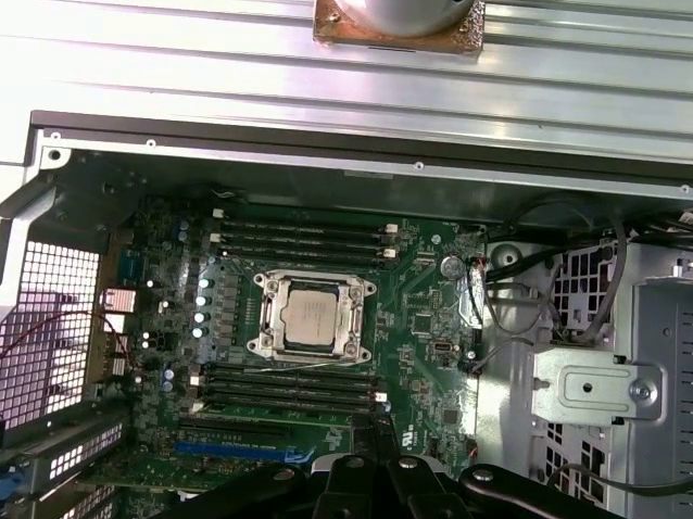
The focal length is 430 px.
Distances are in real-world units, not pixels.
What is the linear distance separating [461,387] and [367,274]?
122 mm

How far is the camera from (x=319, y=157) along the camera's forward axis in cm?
22.0

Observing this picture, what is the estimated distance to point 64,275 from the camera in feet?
0.95

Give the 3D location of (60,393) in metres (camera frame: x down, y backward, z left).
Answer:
(0.093, -0.293, 0.198)

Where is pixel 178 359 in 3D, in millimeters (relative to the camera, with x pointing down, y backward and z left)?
(84, -355, 140)

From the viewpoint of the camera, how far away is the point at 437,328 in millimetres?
360

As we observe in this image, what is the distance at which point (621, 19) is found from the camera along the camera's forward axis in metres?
0.41

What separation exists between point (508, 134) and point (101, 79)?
1.261ft

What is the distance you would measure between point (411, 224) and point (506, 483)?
0.28 m

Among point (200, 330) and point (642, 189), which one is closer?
point (642, 189)

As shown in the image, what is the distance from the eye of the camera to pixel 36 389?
0.882 feet

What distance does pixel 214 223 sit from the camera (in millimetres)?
356

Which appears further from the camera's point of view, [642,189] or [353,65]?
[353,65]

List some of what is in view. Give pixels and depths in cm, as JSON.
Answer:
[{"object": "cover", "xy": [349, 316], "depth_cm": 35.3}, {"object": "cpu", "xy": [309, 316], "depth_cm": 35.1}]

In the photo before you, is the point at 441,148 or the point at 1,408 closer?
the point at 441,148

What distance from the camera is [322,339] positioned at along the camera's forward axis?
34.9cm

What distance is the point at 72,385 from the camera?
0.30 metres

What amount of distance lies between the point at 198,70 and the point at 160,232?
16.1 centimetres
